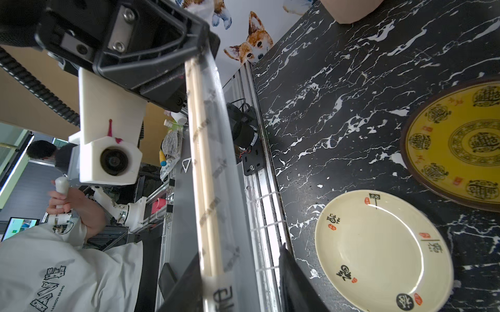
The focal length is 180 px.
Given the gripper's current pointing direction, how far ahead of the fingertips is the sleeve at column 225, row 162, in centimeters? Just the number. 1.2
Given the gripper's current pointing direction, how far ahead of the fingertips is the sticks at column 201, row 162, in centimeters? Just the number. 1.0
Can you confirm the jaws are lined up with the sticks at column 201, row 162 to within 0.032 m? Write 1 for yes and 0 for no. 0
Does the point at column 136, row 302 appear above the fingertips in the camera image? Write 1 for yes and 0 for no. 0
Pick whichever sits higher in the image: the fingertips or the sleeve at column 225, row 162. the sleeve at column 225, row 162
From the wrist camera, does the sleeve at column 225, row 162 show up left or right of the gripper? left
